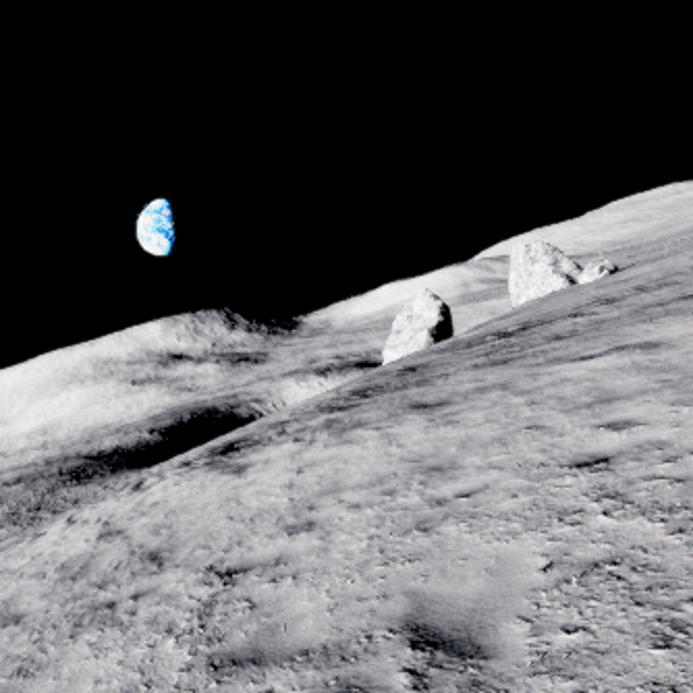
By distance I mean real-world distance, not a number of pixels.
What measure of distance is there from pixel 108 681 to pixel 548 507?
4294mm

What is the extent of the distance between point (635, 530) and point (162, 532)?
25.8 feet

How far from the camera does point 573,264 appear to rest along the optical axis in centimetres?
5782

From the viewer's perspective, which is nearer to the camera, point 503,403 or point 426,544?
point 426,544

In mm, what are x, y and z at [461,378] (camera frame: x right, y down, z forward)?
(2594, 719, 14997)

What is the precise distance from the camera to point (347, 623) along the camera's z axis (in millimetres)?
5554

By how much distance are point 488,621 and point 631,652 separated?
3.60 feet

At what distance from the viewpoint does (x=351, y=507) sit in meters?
8.59

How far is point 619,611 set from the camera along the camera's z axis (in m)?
4.42

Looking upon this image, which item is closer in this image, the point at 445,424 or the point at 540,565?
the point at 540,565

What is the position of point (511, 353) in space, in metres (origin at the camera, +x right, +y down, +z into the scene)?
(4.01, 0.17, 16.14)

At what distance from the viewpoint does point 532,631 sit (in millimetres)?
4533

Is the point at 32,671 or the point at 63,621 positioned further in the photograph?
the point at 63,621

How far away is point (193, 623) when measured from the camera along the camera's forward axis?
21.9ft

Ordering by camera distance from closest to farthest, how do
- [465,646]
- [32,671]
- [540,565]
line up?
[465,646] < [540,565] < [32,671]

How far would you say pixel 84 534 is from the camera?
44.6 ft

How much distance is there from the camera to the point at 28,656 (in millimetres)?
7496

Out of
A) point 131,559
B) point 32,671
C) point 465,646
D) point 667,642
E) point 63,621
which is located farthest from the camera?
point 131,559

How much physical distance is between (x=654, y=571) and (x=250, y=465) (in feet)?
33.1

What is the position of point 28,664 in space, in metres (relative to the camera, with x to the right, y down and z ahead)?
(-3.37, 3.37, 7.24)

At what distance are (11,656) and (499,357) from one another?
1179cm

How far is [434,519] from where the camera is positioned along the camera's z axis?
23.5 ft

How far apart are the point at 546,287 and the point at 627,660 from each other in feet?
184
